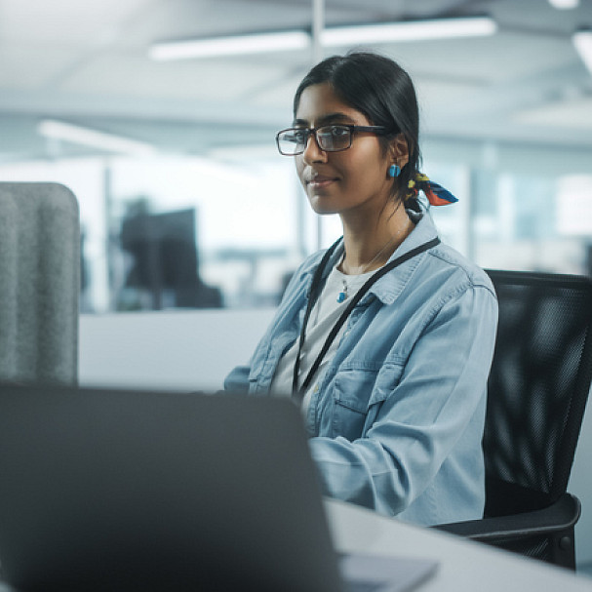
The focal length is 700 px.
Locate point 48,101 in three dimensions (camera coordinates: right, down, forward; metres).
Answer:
(-1.02, -0.80, 2.88)

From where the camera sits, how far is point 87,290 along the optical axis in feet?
8.92

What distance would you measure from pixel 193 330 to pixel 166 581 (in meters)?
2.09

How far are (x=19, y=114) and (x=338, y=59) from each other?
1.88 metres

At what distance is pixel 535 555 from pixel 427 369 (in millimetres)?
323

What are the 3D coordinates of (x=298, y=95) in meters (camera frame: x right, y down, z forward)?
(0.01, -0.41, 1.41)

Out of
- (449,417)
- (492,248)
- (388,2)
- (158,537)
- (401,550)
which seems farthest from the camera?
(492,248)

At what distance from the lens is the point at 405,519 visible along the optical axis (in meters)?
1.11

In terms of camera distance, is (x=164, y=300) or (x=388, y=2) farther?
(x=388, y=2)

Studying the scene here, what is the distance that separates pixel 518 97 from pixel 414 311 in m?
4.65

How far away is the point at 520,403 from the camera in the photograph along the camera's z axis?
1.21 metres

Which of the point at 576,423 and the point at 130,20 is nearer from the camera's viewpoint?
the point at 576,423

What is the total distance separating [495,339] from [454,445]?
0.70 ft

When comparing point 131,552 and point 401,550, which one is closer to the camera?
point 131,552

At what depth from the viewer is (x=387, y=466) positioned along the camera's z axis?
94 centimetres

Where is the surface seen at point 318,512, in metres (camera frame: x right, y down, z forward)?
(0.01, 0.12, 0.38)

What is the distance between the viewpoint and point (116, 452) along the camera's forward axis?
1.35 ft

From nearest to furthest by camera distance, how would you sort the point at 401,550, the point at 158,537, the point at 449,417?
the point at 158,537
the point at 401,550
the point at 449,417

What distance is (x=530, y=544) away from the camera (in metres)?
1.04

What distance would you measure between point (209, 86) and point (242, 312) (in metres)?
1.50

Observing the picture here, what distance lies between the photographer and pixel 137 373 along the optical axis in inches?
94.9

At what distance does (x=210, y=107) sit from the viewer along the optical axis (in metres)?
3.43

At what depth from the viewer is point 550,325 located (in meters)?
1.18
